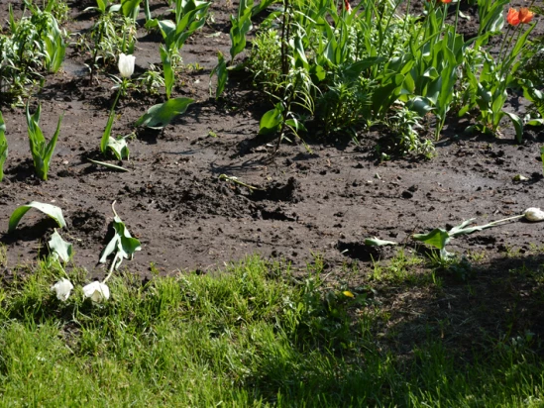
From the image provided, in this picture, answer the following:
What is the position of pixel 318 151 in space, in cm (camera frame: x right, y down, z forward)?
(29, -33, 934)

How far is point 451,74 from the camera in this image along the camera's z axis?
30.9ft

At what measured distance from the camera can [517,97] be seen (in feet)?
36.6

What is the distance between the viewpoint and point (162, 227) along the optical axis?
24.7 feet

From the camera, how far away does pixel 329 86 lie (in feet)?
30.9

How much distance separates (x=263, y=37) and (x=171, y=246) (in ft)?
12.4

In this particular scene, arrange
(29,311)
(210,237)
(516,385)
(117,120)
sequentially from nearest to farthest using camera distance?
(516,385) → (29,311) → (210,237) → (117,120)

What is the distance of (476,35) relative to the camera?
43.2 feet

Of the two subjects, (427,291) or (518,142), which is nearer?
(427,291)

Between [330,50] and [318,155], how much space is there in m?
0.96

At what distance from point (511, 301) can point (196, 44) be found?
6115 mm

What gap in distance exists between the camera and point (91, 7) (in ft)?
38.0

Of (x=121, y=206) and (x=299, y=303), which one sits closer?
(x=299, y=303)

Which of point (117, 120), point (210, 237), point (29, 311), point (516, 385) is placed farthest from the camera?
point (117, 120)

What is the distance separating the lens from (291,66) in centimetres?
991

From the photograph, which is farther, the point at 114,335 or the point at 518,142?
the point at 518,142

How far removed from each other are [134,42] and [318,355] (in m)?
6.25

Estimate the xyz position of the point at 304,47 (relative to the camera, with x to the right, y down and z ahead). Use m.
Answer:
(0.22, -1.08, 10.22)

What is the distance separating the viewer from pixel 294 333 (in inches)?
238

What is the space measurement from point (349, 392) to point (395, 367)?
37 centimetres

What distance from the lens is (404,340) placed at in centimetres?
602

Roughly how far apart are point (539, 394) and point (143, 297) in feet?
6.26

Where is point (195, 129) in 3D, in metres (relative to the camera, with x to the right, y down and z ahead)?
(-0.49, -0.48, 9.63)
